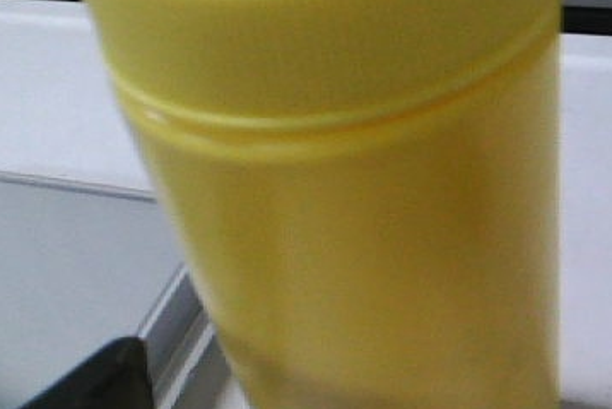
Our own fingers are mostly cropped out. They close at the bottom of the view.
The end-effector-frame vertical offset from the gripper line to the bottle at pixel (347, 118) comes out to 4 centimetres up.
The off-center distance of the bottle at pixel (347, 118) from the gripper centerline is 1 centimetre to the left.
